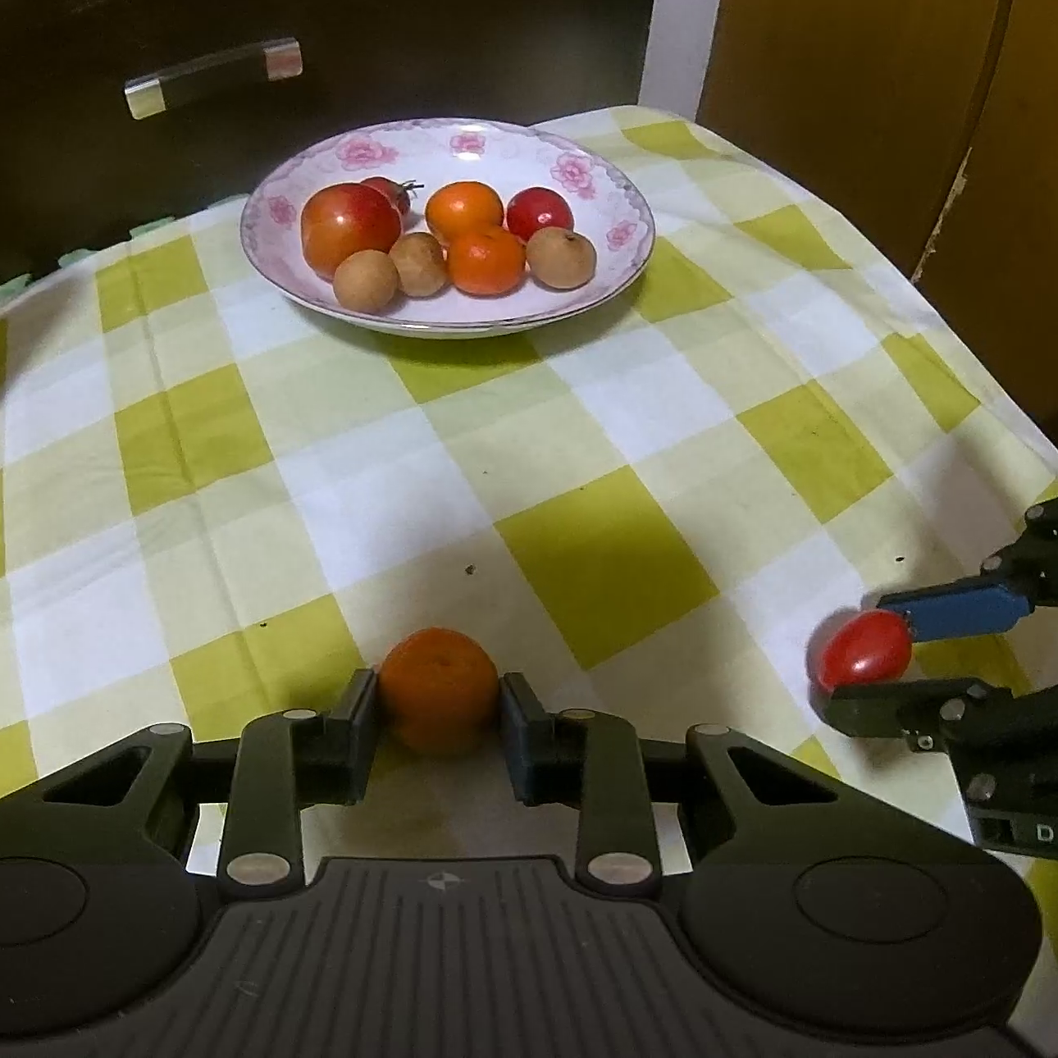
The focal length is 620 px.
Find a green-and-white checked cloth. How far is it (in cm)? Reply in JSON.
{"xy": [362, 452], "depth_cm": 21.5}
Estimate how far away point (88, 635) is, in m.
0.177
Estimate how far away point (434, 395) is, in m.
0.228
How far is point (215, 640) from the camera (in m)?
0.179
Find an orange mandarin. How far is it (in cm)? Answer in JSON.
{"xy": [440, 701], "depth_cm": 14.3}
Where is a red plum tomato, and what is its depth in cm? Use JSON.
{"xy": [863, 647], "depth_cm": 15.3}
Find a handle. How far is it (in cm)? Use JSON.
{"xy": [215, 75], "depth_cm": 22.2}
